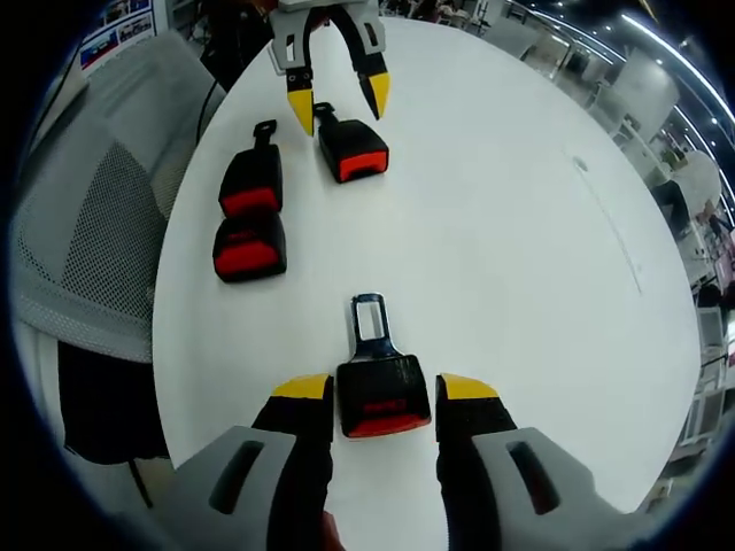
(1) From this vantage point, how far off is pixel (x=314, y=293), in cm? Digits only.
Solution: 17
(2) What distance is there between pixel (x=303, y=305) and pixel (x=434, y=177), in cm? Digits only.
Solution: 18
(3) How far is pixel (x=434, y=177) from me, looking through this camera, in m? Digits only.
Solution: 0.23
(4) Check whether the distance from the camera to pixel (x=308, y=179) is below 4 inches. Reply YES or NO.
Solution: NO.
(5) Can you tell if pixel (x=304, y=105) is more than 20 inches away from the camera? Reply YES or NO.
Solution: NO.
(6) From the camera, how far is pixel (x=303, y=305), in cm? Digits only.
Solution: 16
